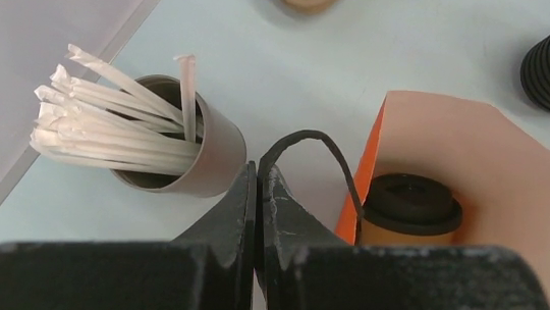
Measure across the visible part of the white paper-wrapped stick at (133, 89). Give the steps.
True size ~ 12.6 cm
Opposite edges: (68, 49), (181, 118)
Size in pixels = sqrt((181 - 68)**2 + (118 - 49)**2) = 132 px
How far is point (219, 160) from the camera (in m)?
0.402
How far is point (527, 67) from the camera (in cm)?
43.2
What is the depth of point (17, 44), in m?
0.459
